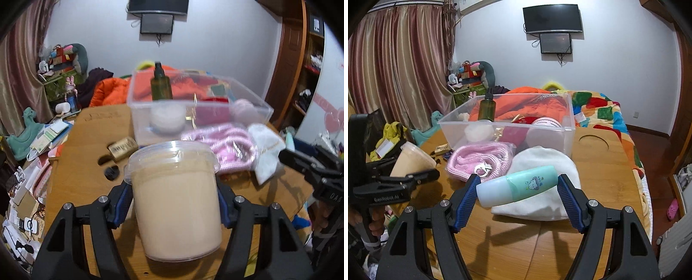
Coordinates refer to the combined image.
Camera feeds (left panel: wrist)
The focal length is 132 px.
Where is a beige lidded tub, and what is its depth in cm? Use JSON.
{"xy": [175, 200], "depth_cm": 6.1}
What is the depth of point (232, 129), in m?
0.185
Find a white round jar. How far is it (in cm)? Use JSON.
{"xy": [167, 118], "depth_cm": 17.2}
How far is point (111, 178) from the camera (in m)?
0.152
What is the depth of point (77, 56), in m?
1.130
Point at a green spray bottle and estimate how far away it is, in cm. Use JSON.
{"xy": [161, 85], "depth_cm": 23.6}
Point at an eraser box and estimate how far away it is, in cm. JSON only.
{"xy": [122, 146], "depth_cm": 17.9}
